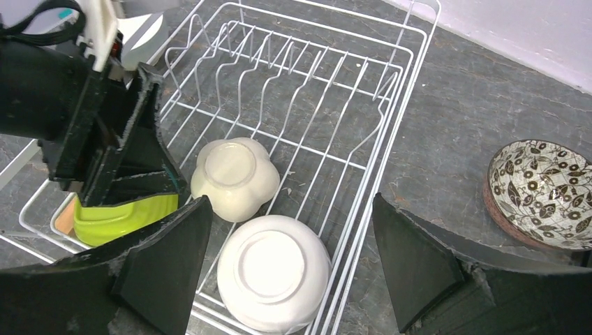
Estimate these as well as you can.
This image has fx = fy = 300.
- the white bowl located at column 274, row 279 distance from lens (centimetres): 25
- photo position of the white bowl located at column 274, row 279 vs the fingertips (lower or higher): lower
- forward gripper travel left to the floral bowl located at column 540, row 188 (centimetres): 11
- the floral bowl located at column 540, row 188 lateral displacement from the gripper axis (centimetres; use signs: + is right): +28
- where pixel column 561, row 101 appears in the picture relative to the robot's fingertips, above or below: above
